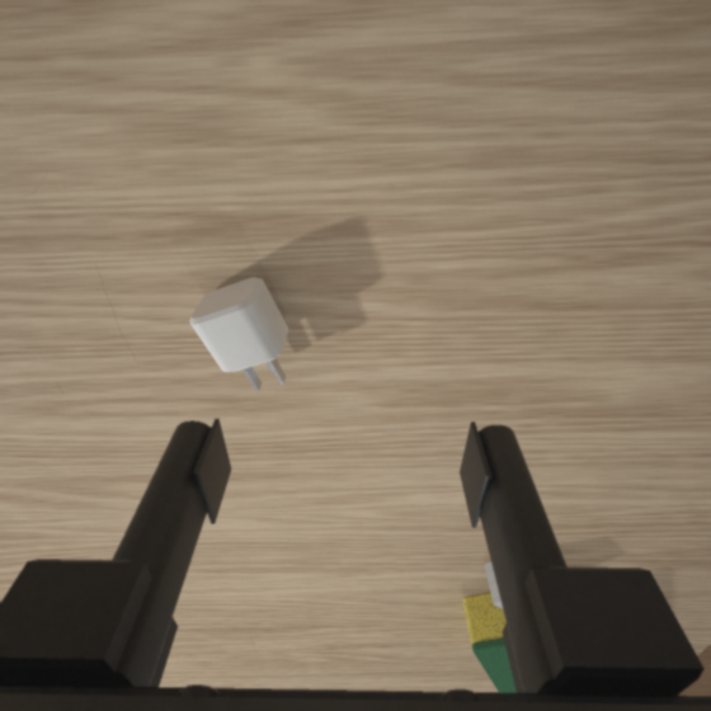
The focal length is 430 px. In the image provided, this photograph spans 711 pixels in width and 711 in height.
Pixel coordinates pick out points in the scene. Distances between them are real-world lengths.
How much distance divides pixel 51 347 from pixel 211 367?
0.257 ft

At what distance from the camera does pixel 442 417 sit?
0.790 feet

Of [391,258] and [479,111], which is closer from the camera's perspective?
[479,111]

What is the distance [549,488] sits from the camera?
0.28 meters

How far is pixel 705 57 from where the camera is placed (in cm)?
14.3

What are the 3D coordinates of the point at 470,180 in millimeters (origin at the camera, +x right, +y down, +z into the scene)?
(45, -68, 167)

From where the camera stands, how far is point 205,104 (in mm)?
152

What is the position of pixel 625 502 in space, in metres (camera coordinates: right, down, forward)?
(0.180, 0.098, 0.286)

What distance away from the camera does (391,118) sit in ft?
0.51

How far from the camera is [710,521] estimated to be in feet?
0.98

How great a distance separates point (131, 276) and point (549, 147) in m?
0.18

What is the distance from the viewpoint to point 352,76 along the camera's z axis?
5.79 inches

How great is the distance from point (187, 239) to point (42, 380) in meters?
0.12

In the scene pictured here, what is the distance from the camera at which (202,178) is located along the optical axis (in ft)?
0.55

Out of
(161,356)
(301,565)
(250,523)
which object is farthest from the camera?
(301,565)

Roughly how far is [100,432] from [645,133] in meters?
0.30

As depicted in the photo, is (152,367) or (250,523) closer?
(152,367)

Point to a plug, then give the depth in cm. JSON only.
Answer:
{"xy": [243, 329], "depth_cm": 17.5}
